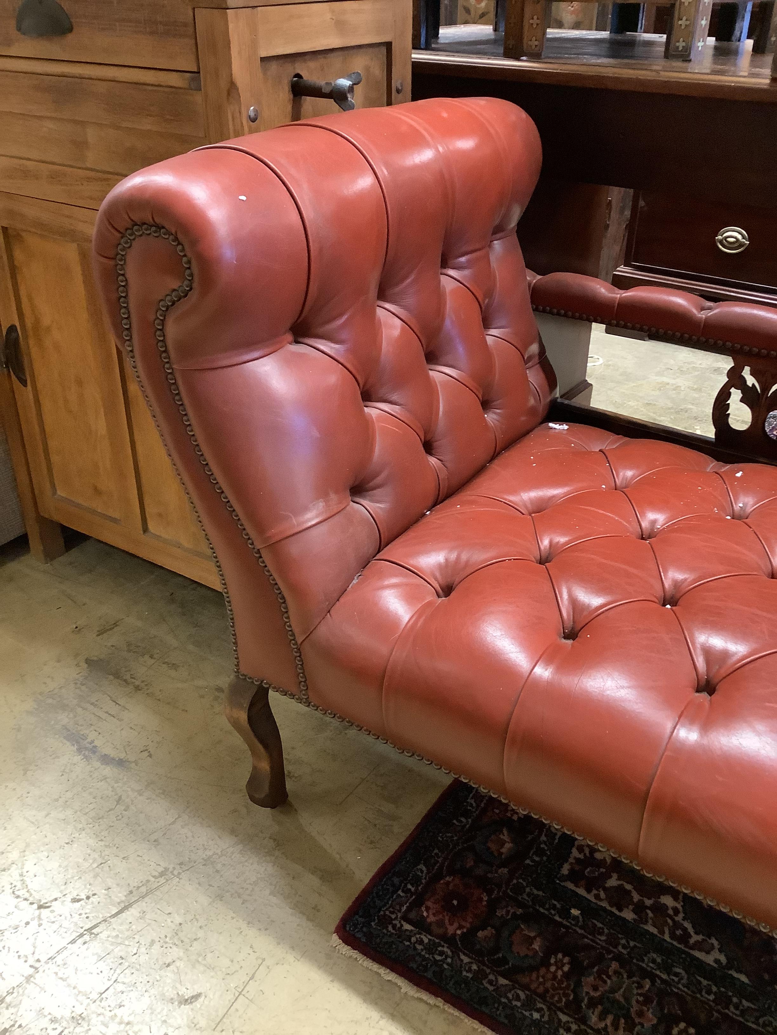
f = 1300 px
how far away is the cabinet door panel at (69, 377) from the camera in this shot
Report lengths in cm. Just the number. 208
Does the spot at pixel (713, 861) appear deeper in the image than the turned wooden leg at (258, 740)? Nope
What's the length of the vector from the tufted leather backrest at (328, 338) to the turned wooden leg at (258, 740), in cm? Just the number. 56
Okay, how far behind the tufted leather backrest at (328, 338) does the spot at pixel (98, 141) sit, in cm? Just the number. 24
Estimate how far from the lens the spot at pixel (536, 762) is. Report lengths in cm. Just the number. 138
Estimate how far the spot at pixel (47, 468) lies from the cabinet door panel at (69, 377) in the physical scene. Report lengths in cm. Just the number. 23
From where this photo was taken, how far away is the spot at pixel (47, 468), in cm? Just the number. 224
